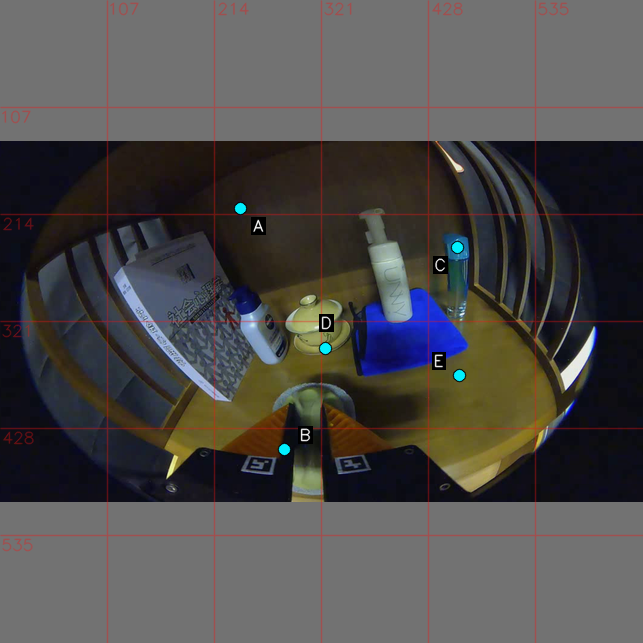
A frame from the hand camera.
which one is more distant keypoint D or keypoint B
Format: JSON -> {"value": "keypoint D"}
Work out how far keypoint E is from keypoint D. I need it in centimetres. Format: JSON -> {"value_cm": 18.1}
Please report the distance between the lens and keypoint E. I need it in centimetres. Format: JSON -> {"value_cm": 17.7}
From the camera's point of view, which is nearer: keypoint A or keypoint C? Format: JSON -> {"value": "keypoint C"}
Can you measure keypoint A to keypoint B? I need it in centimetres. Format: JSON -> {"value_cm": 36.1}
